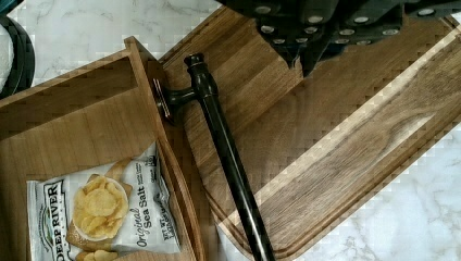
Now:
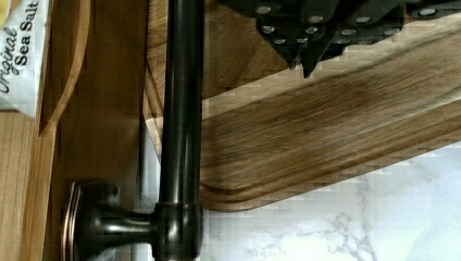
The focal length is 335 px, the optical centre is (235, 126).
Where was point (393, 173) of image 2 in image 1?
[368, 204]
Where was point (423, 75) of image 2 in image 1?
[364, 146]
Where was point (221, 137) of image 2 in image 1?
[266, 219]
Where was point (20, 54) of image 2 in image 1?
[145, 221]
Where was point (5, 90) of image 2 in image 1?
[144, 245]
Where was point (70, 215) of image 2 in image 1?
out of view
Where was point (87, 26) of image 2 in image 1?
[190, 201]
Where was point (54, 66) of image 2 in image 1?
[189, 232]
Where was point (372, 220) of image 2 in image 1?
[366, 235]
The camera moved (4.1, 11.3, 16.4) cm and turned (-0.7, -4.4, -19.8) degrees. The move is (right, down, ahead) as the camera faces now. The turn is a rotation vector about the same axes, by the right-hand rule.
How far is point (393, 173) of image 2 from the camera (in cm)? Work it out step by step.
Match in image 1: (368, 204)
Lens distortion: small
Corrected for the turn = (368, 204) rotated by (0.7, 4.4, 19.8) degrees = (363, 248)
Disparity in y = 248 - 173 = 75 px
Pixels from centre = 248 - 126 = 122 px
Depth = (focal length * move down - pixels from centre * move ahead) / disparity = (335 * 11.3 - 122 * 16.4) / 75 = (3785.5 - 2000.8) / 75 = 1784.7 / 75 = 23.8 cm
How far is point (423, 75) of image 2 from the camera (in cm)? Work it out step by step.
Match in image 1: (364, 146)
Lens distortion: small
Corrected for the turn = (364, 146) rotated by (0.7, 4.4, 19.8) degrees = (379, 191)
Disparity in y = 191 - 75 = 116 px
Pixels from centre = 191 - 126 = 65 px
Depth = (focal length * move down - pixels from centre * move ahead) / disparity = (335 * 11.3 - 65 * 16.4) / 116 = (3785.5 - 1066) / 116 = 2719.5 / 116 = 23.4 cm
